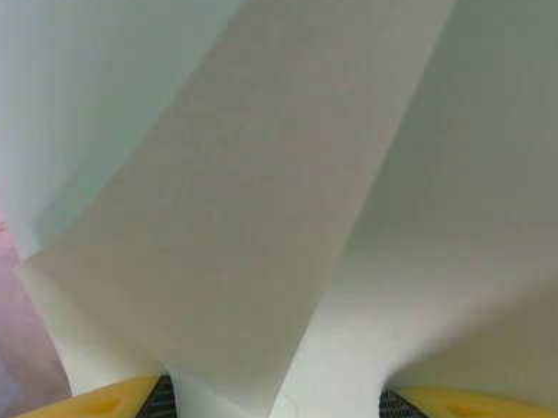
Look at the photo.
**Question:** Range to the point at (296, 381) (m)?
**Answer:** about 0.094 meters

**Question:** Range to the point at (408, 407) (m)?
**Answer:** about 0.081 meters

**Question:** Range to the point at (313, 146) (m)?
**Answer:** about 0.067 meters

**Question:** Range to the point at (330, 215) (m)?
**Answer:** about 0.072 meters

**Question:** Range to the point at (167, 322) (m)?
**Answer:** about 0.093 meters

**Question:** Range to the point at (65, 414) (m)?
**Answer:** about 0.076 meters

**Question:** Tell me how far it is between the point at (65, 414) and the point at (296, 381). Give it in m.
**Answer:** about 0.036 meters

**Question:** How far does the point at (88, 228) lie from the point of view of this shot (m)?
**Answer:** about 0.089 meters

